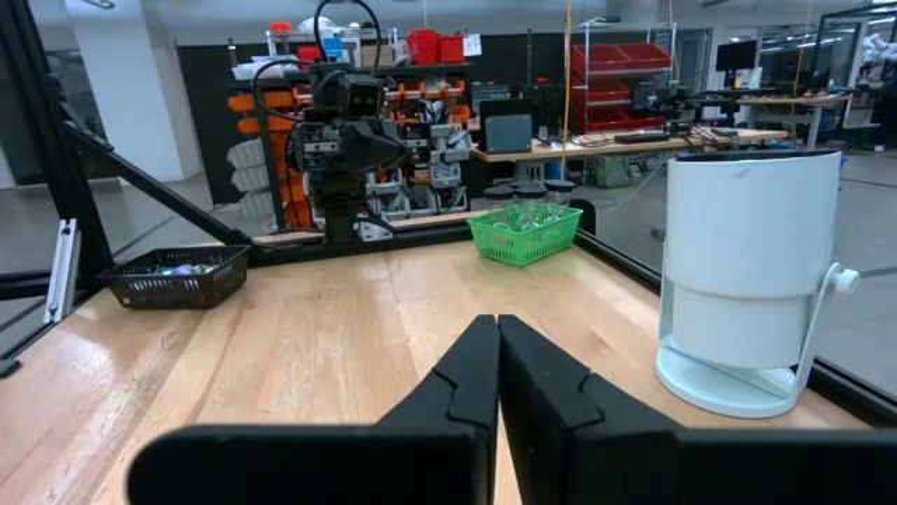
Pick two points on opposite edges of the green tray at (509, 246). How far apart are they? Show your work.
Actual size ~ 15.7 cm
Opposite edges: (472, 235), (573, 237)
Apparent size = sqrt((573 - 472)**2 + (237 - 235)**2) = 101 px
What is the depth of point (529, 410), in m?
0.075
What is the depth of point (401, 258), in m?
0.720
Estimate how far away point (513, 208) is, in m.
0.727
